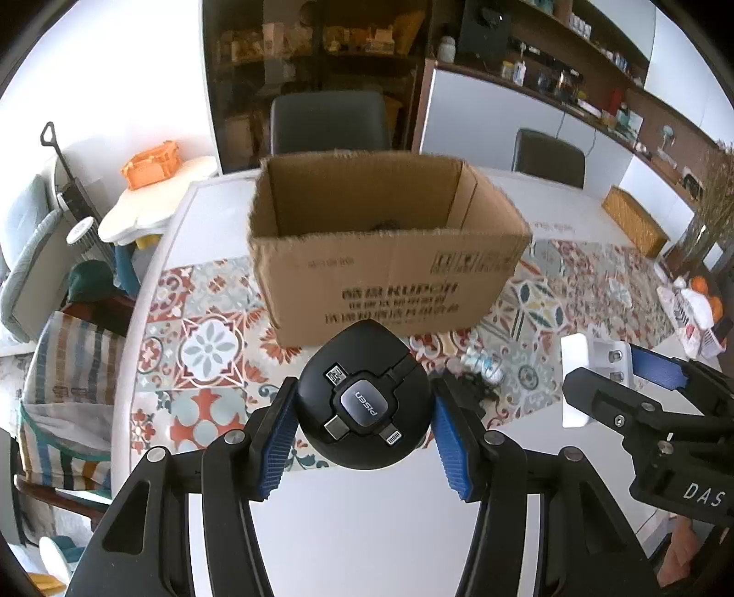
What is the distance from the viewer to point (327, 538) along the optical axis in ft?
0.622

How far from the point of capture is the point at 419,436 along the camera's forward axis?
10.0 cm

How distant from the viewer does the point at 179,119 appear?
963 millimetres

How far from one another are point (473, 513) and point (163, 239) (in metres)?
0.599

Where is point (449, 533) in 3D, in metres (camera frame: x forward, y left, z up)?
(0.195, -0.080, -0.207)

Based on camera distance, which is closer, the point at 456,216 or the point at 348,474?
the point at 348,474

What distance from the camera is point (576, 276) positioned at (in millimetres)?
415

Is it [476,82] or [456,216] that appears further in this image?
[476,82]

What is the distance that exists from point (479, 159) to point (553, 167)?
446 mm

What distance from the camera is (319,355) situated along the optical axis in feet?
0.355

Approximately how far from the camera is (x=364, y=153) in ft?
0.894

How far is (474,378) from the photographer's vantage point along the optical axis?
0.276 m

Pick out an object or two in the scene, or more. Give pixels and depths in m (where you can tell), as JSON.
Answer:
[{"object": "retractable cable reel", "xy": [365, 400]}, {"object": "cardboard box", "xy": [386, 257], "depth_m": 0.202}]

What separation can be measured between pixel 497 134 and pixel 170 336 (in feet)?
4.347

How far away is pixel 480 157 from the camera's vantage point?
1043mm

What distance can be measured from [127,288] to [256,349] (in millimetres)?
1314

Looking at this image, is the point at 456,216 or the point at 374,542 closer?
the point at 374,542

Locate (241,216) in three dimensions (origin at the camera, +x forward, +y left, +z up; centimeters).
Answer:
(43.9, 21.3, 16.6)
